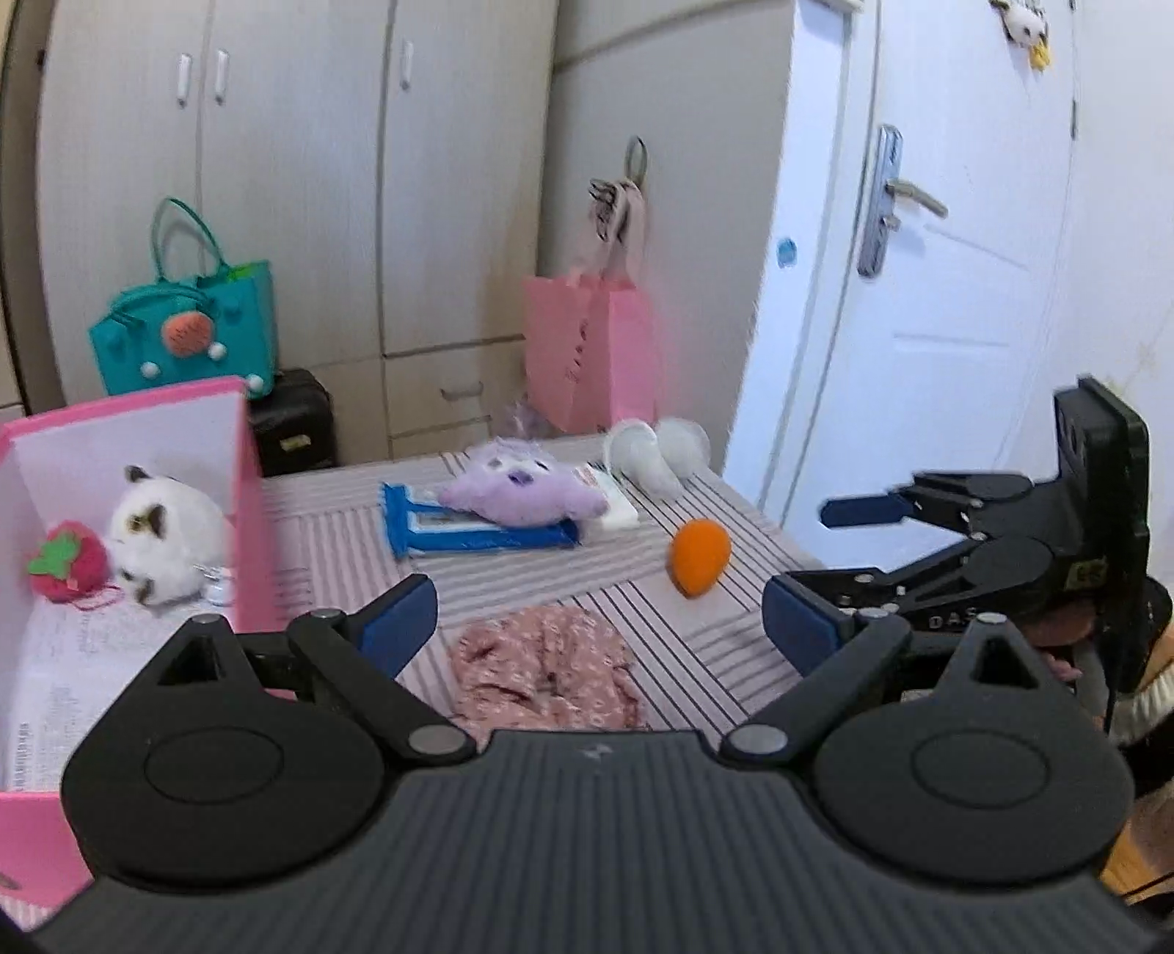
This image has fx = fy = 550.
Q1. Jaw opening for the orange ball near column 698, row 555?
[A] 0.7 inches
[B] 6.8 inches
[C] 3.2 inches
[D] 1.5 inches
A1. [D] 1.5 inches

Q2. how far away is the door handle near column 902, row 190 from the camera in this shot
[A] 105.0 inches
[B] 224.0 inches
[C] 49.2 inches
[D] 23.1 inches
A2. [D] 23.1 inches

